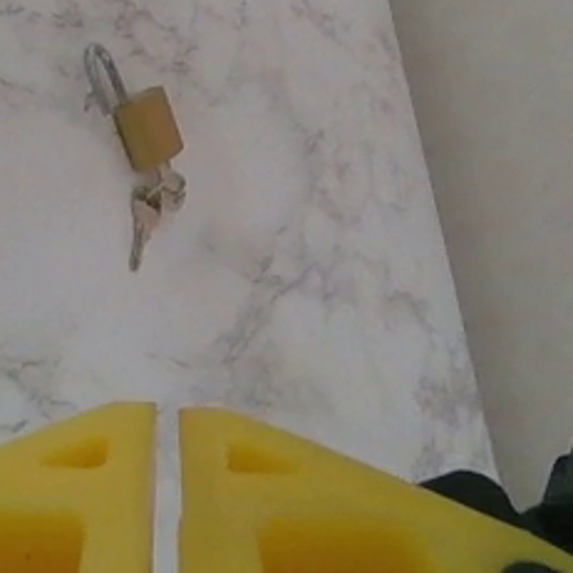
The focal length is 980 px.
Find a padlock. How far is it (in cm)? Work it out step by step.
Location: (147, 127)
Endpoints: (136, 95), (161, 168)
Span in the image = sqrt((161 - 136)^2 + (168 - 95)^2) = 77 px
Real span: about 2.7 cm
Depth = focal length * real span / span in the image = 980 * 2.7 / 77 = 34.4 cm
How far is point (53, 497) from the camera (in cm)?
7.2
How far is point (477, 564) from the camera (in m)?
0.063
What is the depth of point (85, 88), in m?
0.325
